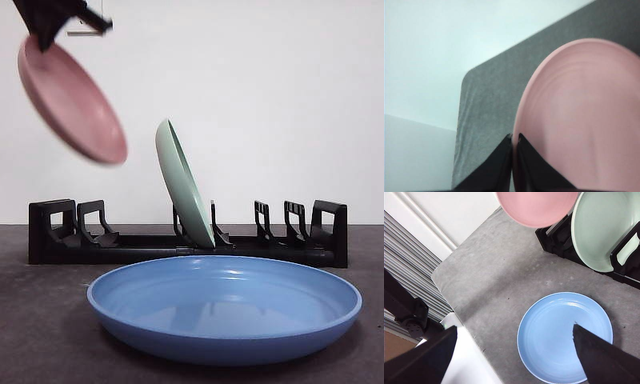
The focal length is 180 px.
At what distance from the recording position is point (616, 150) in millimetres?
203

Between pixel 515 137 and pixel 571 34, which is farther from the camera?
pixel 571 34

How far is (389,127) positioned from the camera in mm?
960

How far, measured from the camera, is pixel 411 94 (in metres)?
0.913

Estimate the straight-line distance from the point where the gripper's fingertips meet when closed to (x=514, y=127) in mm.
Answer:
10

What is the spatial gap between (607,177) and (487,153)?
399 millimetres

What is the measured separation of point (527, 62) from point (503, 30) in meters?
0.124

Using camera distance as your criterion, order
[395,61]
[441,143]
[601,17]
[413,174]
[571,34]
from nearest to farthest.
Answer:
[601,17] → [571,34] → [395,61] → [413,174] → [441,143]

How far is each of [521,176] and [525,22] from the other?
517 millimetres

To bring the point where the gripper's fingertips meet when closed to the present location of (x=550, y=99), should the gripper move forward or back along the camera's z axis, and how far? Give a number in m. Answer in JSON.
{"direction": "forward", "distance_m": 0.067}

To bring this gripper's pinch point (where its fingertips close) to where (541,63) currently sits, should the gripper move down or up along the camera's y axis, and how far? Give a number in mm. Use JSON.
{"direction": "up", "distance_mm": 60}

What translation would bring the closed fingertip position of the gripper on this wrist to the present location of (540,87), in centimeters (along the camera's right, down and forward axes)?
(2.3, -3.8, 5.3)

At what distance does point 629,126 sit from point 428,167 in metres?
1.107

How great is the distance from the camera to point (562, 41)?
51.6 cm

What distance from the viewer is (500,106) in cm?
57.7

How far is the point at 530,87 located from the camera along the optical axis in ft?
0.534

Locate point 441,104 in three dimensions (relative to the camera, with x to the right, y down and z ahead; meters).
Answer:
(-0.407, 0.044, 1.006)

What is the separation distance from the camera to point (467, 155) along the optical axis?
1.909ft

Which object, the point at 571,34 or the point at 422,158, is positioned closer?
the point at 571,34

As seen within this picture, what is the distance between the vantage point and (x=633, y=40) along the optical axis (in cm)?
40.0

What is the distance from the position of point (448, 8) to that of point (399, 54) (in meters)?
0.311

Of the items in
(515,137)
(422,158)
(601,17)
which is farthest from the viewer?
(422,158)

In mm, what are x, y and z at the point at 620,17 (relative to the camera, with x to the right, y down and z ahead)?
(253, -189, 437)

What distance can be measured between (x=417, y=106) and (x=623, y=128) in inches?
41.84

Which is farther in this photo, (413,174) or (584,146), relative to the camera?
(413,174)

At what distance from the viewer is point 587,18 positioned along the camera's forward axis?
49.4cm

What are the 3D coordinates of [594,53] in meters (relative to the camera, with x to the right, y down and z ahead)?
(0.086, -0.046, 0.197)
